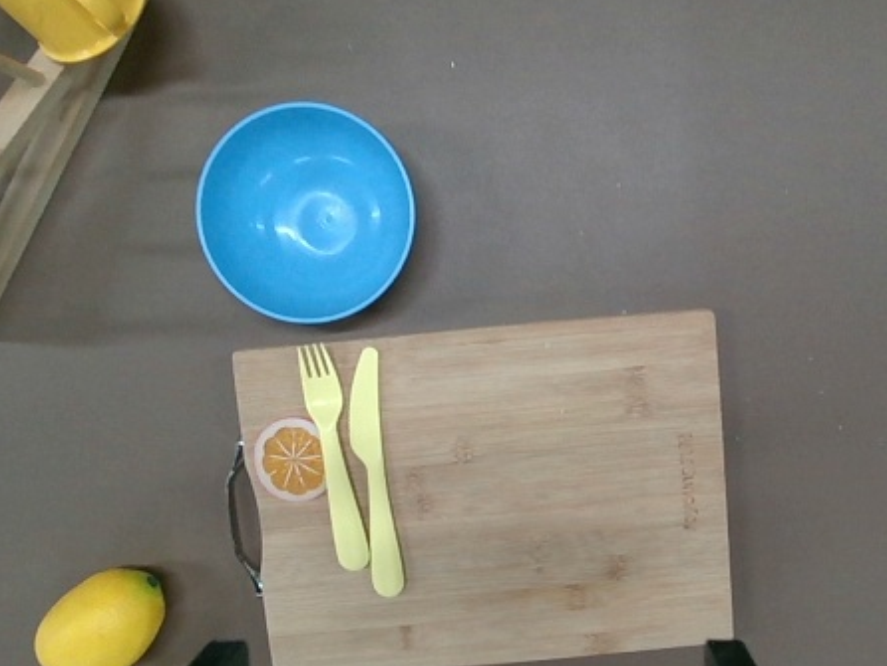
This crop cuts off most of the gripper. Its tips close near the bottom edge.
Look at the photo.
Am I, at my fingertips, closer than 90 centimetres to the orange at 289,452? Yes
